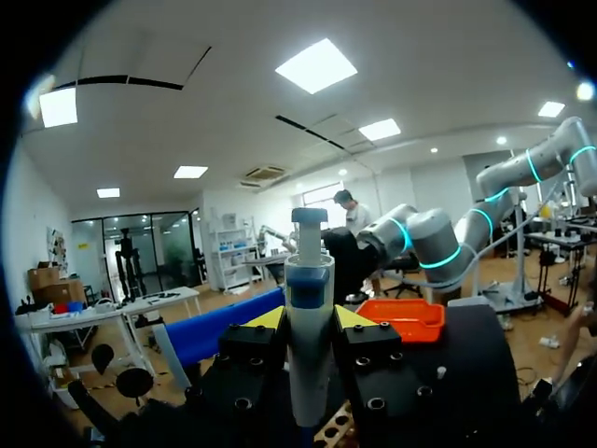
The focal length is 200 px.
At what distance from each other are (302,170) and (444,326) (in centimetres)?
447.8

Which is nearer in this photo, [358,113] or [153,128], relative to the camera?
[153,128]

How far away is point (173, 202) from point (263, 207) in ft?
9.190

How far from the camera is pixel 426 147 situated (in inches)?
131.64

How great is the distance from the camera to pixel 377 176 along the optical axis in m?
5.057

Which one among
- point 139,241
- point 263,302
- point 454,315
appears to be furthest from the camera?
point 139,241

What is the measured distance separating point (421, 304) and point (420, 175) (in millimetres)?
4933

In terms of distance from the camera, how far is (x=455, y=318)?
510mm

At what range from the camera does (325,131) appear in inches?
108.15

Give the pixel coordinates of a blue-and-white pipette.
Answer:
[308, 327]

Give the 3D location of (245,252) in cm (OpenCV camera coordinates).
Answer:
(-157.2, 48.3, 483.7)

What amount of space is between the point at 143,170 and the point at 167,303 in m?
2.638

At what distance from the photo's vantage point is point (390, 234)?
1.297 feet

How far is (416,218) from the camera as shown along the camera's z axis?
1.201 feet

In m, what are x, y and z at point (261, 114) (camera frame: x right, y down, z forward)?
(-0.564, -1.453, 2.057)

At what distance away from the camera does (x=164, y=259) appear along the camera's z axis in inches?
175.54

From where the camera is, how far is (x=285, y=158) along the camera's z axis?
3617 mm

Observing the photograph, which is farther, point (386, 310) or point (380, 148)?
point (380, 148)
